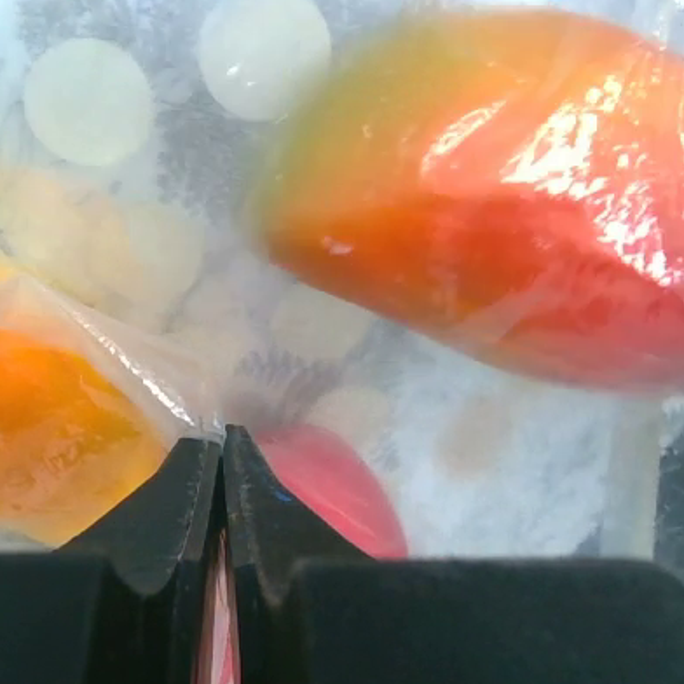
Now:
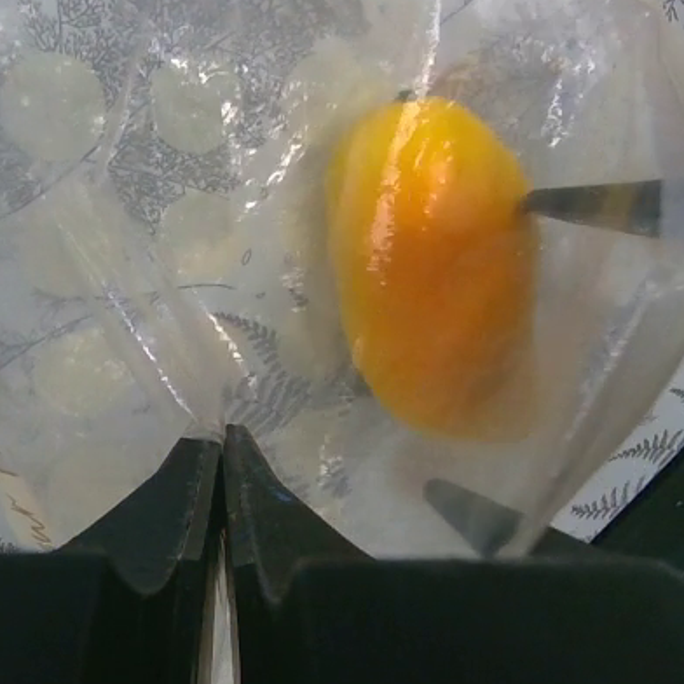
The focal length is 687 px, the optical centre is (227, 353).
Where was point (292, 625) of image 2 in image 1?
on the gripper
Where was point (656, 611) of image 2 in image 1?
on the gripper
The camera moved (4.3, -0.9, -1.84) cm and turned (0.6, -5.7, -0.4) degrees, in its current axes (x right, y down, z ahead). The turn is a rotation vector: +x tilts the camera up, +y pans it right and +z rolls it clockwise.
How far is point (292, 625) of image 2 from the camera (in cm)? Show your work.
In image 1: it moves with the camera, so can't triangulate
Depth ~ 4.2 cm
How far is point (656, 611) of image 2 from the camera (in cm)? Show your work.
In image 1: it moves with the camera, so can't triangulate
Depth ~ 3.2 cm
